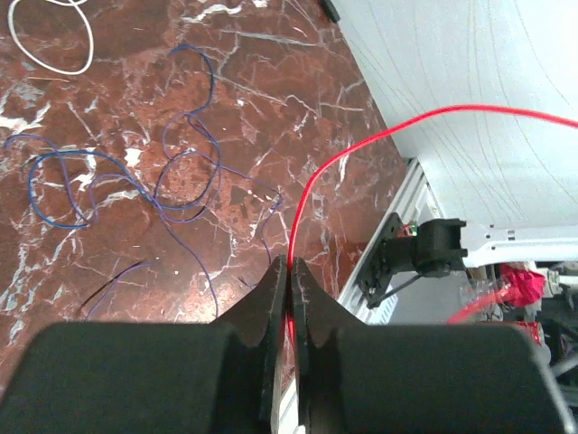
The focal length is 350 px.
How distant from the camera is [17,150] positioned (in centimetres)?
27.7

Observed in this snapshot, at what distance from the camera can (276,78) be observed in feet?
1.707

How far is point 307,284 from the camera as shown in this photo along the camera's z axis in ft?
0.355

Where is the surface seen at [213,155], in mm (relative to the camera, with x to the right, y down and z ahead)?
(-90, -73, 414)

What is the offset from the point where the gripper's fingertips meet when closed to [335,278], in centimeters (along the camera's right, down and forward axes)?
(7.5, 7.4, 38.9)

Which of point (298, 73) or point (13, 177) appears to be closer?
point (13, 177)

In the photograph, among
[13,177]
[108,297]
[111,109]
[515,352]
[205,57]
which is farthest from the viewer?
[205,57]

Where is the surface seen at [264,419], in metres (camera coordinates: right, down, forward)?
(-0.005, 0.036, 0.062)

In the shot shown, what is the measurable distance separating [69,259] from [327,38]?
1.840ft

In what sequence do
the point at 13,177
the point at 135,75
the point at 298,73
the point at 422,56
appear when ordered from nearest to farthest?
the point at 13,177
the point at 135,75
the point at 298,73
the point at 422,56

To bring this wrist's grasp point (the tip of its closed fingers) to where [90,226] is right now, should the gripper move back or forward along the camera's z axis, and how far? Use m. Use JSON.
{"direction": "forward", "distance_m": 0.156}

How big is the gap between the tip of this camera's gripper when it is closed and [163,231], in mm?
237

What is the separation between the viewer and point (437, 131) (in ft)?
2.528

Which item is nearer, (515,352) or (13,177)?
(515,352)

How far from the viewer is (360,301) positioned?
1.889 feet

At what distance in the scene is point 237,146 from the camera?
0.444 metres

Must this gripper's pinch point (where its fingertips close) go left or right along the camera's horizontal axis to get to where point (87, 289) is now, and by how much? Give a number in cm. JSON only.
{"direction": "left", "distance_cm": 16.5}

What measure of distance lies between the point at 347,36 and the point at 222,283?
1.851 feet

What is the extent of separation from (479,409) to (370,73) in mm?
794

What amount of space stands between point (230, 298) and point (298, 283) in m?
0.305

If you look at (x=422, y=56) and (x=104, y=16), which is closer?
(x=104, y=16)

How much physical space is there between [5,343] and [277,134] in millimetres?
375

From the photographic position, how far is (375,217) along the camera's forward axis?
654mm

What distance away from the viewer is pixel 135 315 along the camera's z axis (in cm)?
32.1

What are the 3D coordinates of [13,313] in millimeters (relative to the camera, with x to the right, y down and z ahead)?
(-204, 70, 259)

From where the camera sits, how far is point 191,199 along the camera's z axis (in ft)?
1.254

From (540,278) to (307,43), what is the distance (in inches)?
31.70
